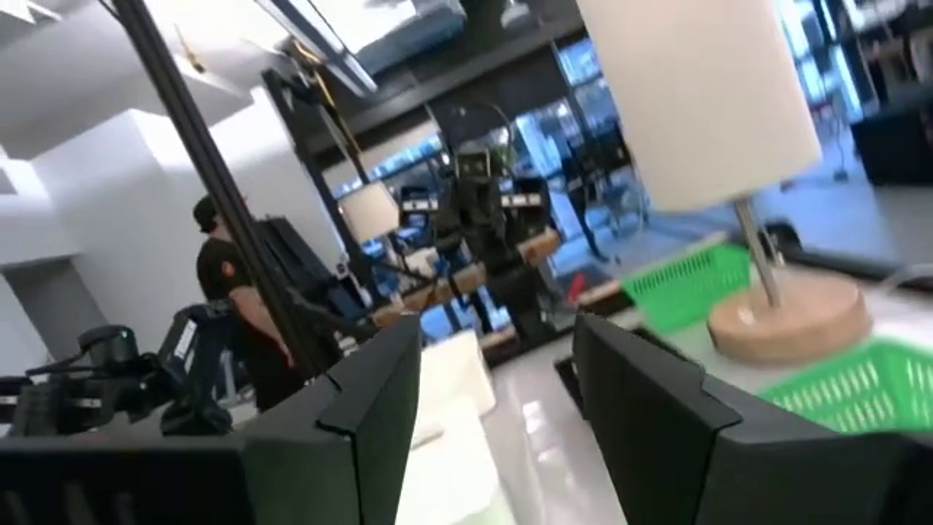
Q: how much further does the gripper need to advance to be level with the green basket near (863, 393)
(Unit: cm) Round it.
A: 18 cm.
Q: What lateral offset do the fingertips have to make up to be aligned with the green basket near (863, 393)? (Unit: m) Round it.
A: Right: 0.27 m.
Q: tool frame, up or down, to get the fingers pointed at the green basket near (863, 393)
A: Down.
